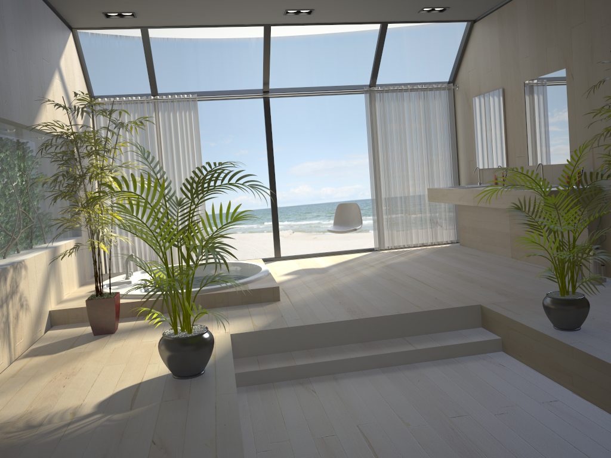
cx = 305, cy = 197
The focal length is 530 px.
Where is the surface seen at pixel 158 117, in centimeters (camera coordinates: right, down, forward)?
(-173, -95, 623)

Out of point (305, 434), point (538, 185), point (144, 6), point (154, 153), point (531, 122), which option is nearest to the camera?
point (305, 434)

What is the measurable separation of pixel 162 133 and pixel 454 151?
3700 mm

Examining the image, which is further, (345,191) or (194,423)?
(345,191)

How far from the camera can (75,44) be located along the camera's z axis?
5663 mm

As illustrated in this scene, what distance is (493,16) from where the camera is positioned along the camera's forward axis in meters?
5.90

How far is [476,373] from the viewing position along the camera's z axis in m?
3.29

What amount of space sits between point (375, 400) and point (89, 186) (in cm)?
415

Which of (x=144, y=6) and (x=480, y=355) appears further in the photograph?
(x=144, y=6)

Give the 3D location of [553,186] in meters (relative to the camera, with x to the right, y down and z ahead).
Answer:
(2.22, -0.09, 4.73)

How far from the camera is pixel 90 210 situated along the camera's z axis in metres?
3.71

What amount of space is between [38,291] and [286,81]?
45.0ft

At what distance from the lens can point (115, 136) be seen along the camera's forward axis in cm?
618

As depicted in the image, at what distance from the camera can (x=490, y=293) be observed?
422cm

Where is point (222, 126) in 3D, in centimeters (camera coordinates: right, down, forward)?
(-260, -224, 1660)

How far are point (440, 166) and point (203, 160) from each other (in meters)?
10.8

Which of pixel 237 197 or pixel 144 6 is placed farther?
pixel 237 197

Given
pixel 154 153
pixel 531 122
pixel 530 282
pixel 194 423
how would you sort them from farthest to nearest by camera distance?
pixel 154 153 > pixel 531 122 > pixel 530 282 > pixel 194 423

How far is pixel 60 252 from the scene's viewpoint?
14.9ft

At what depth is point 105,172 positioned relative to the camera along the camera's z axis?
374cm

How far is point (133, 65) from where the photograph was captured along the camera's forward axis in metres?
15.6

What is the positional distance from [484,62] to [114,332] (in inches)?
193

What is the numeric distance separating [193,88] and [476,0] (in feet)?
39.5
